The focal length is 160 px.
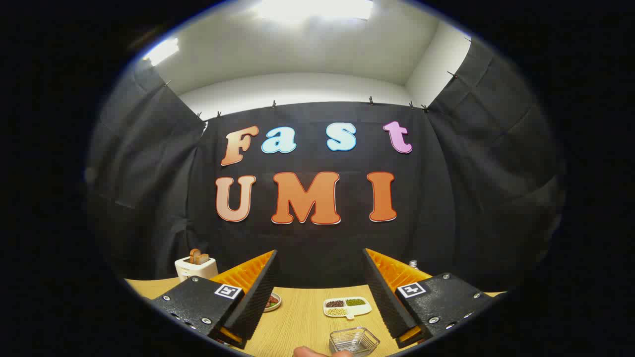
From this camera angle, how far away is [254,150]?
92.3 centimetres

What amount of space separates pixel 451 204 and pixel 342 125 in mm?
887

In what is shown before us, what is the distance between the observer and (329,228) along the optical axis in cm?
78.5

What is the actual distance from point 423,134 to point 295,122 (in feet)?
2.795

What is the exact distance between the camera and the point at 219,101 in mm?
1518

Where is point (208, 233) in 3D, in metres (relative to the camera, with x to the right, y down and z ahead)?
(-0.741, 0.365, 0.830)

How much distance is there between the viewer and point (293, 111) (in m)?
0.974

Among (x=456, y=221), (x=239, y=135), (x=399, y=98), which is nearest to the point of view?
(x=456, y=221)

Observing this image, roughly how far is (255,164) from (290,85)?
4.846 ft

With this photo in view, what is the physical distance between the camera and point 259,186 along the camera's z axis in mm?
857

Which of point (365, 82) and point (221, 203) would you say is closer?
point (221, 203)

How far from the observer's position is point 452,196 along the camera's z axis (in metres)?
0.771

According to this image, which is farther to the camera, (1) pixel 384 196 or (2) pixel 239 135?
(2) pixel 239 135

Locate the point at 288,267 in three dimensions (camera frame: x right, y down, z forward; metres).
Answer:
(-0.172, 0.488, 0.735)

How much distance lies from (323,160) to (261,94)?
148.5cm

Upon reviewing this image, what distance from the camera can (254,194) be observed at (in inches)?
33.38

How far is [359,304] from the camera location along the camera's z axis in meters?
0.385

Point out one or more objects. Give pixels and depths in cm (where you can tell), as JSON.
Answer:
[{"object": "white toaster", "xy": [196, 267]}, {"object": "wooden worktop", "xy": [307, 317]}, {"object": "white divided dish", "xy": [347, 306]}, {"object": "small bowl", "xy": [272, 301], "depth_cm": 42.3}]
